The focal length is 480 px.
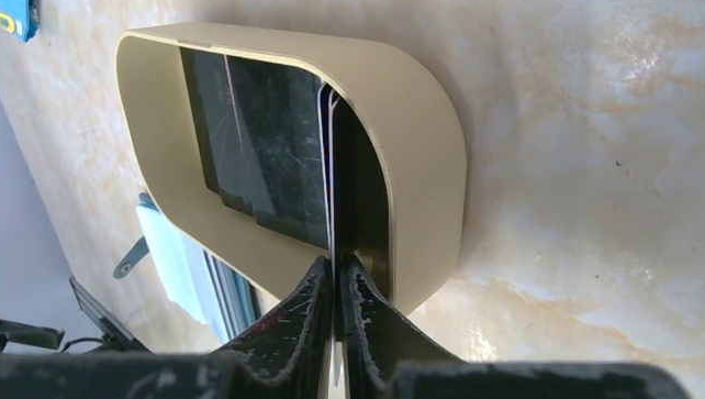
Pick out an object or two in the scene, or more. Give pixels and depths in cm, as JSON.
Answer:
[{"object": "tan oval tray", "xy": [421, 152], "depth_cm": 13.3}]

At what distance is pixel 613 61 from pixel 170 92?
213 mm

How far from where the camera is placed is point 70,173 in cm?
60.4

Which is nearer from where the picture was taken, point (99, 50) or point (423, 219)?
point (423, 219)

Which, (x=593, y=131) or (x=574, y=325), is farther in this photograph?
(x=574, y=325)

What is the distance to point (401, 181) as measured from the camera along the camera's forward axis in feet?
0.416

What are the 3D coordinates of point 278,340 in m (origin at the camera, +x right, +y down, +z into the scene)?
(-0.013, 0.024, 0.082)

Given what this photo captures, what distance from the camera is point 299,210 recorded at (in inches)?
8.30

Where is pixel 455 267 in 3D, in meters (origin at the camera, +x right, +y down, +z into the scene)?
(0.036, 0.024, 0.169)

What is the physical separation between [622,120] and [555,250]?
0.045m

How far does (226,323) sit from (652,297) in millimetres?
284

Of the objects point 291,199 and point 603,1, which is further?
point 291,199

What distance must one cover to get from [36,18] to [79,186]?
8.56 inches

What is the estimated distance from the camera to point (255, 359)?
0.072 m

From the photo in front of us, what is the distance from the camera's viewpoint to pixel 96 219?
596 mm

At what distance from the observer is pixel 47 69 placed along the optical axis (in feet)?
1.670

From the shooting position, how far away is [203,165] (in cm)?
27.1

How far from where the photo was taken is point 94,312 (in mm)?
860
